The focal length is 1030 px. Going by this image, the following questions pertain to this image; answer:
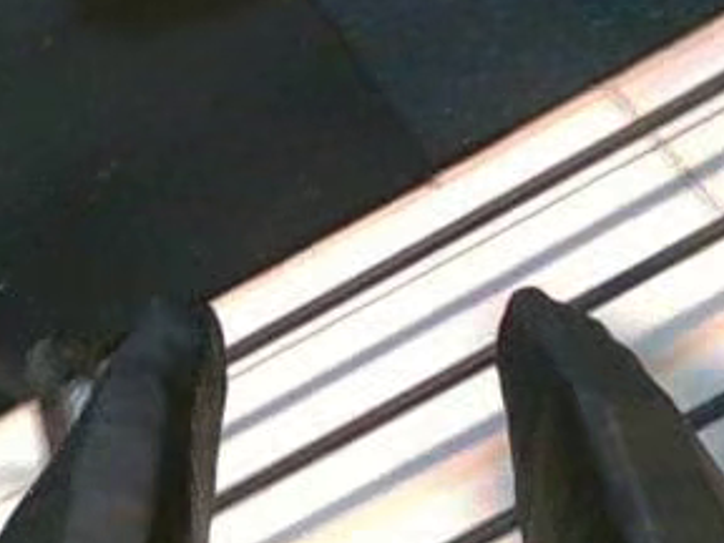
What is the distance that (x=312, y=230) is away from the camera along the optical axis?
2.964 ft

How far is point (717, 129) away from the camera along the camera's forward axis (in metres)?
0.862

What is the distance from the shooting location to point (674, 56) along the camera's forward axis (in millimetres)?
901

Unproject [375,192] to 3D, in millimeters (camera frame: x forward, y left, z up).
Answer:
(904, -11, 71)

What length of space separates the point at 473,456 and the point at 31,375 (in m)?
0.349

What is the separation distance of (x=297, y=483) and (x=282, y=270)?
0.191 meters

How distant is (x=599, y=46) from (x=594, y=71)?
2.6cm

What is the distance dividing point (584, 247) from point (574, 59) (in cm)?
18.2

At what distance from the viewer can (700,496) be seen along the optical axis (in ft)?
0.241

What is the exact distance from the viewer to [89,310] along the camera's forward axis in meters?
0.923

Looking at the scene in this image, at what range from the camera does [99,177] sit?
99.6 centimetres

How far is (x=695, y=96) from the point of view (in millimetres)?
869

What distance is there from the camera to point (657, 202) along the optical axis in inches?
33.28

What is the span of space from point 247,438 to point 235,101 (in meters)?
0.342

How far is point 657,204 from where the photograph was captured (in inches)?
33.24

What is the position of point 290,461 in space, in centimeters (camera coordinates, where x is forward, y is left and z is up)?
(81.9, 5.9, -15.0)

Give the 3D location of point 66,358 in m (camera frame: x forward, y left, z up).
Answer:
(0.862, 0.255, -0.074)
